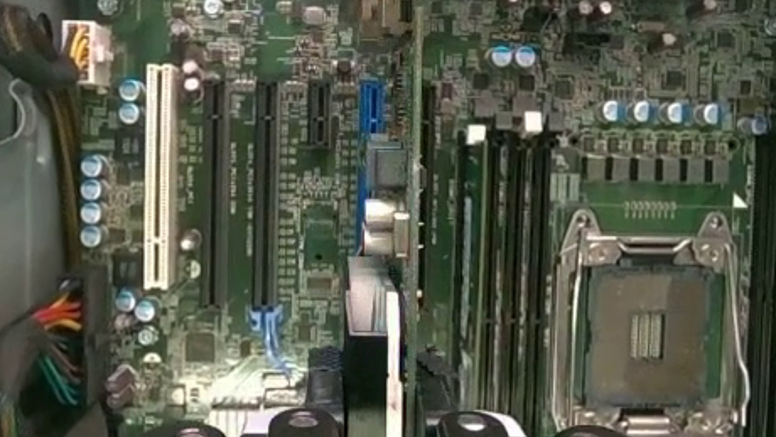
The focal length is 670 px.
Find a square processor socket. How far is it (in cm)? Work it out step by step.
Position in the image: (646, 350)
Endpoints: (645, 408), (649, 269)
Size in pixels = √((649 - 645)² + (408 - 269)²) = 139 px
Real size ≈ 5.7 cm
Distance from the camera = focal length · real size / size in pixels = 670 · 5.7 / 139 = 27.5 cm
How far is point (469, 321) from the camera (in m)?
0.269
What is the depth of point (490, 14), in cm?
26.8
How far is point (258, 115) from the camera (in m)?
0.263
